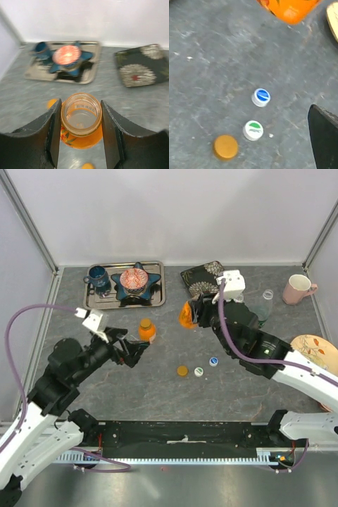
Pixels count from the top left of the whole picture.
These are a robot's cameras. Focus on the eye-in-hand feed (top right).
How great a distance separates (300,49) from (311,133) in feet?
1.681

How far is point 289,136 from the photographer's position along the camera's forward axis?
1.682 ft

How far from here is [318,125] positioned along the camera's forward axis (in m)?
0.138

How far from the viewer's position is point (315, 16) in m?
0.735

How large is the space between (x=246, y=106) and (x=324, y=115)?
1.256 feet

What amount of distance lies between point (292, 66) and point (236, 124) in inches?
7.74

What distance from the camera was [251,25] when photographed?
62.8cm

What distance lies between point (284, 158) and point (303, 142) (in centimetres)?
5.3

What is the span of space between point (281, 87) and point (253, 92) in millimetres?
65

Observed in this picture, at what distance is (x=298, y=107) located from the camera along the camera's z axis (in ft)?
1.818

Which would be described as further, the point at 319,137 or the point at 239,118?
the point at 239,118

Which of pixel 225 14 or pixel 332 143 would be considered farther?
pixel 225 14

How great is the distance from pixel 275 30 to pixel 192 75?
0.785 feet

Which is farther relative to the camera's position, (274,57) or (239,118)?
(274,57)

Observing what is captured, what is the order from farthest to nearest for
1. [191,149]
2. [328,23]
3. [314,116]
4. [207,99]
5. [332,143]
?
[328,23] > [207,99] > [191,149] > [314,116] > [332,143]

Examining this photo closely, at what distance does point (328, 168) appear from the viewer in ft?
0.409

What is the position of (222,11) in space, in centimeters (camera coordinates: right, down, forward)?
(-6.9, -16.0, 61.9)

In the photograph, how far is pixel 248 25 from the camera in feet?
2.052

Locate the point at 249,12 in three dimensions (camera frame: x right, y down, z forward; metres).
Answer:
(-0.009, -0.165, 0.650)

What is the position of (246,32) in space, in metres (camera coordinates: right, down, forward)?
(-0.015, -0.111, 0.611)

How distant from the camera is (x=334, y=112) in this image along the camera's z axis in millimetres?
582

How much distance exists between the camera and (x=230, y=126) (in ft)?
1.569

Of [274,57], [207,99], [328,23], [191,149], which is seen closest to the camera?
[191,149]
